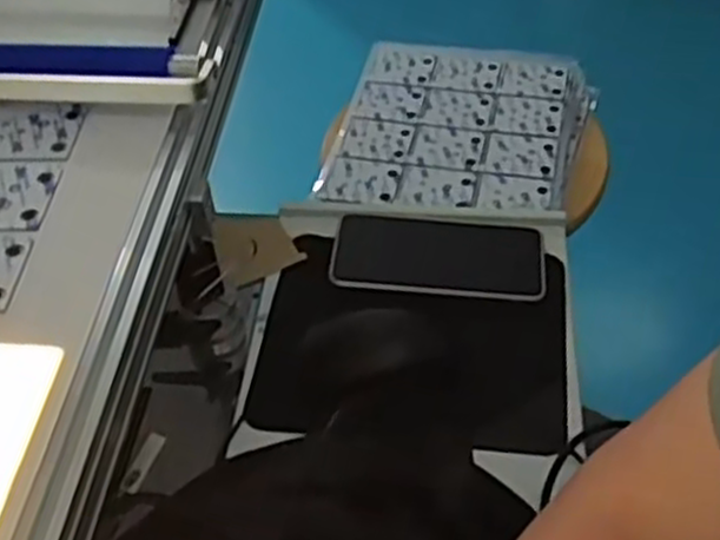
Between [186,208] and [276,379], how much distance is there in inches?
5.54

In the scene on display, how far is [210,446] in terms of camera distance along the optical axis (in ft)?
2.38

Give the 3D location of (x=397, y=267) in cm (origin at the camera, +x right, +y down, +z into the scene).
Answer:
(2.9, -0.3, 67.8)

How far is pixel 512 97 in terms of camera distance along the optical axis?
922mm

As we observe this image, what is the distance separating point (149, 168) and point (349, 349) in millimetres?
185

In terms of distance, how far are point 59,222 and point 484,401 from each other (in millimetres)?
294

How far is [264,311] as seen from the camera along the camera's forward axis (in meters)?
0.69

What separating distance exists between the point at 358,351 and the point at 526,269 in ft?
0.48

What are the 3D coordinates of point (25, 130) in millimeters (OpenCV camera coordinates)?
(-214, -90, 594)

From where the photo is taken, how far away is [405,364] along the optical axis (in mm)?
624

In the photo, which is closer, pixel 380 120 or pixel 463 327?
pixel 463 327

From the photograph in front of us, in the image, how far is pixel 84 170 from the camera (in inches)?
22.17

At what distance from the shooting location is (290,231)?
739mm

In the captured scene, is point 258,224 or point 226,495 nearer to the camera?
point 226,495

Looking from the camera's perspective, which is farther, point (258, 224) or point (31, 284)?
point (258, 224)

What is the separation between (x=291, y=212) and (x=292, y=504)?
1.054 ft

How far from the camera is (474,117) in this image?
2.977 ft

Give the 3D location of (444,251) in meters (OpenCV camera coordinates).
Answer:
(0.065, -0.014, 0.693)

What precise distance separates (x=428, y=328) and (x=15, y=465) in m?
0.30

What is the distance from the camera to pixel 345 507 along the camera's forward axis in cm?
48.9

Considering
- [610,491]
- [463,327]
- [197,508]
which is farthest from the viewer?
[463,327]

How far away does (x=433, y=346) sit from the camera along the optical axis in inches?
25.11

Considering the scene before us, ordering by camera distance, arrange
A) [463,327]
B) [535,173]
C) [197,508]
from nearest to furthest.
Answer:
[197,508] < [463,327] < [535,173]
